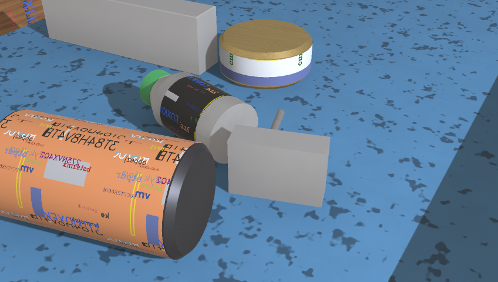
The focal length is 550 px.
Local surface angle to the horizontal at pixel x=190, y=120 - 64 deg
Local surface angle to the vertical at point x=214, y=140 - 0 deg
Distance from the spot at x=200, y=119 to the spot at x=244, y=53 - 12cm
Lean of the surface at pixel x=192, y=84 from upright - 87 deg
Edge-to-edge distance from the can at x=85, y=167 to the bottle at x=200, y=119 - 4cm
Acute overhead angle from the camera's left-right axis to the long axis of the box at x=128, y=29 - 28 deg
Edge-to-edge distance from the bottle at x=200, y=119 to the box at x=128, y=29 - 6cm
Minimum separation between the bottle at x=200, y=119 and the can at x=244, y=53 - 6cm
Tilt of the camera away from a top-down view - 57 deg
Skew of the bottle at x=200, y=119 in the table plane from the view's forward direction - 43 deg
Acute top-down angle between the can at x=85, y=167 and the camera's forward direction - 71 deg
